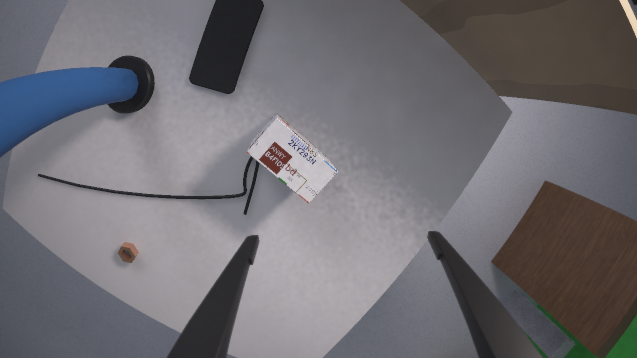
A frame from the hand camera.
pointing line of jaws within 1 inch of the box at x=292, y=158

no

Forward gap along the tool axis between gripper tips and the phone in inches? Round it.

12

The phone sideways from the fingers: how far in inches? Round it.

left by 6

Quick check: the surface at x=151, y=28 or the surface at x=250, y=195, which is closer to the claw?

surface at x=250, y=195

Would you say the surface at x=341, y=24 is less than 30 inches from the gripper's fingertips?

yes

vertical distance from gripper axis to the phone (gripper frame) in inches? Round it.

up by 4

Suppose you drive the end effector forward by 5 inches. Would you still come up short of the box?

yes

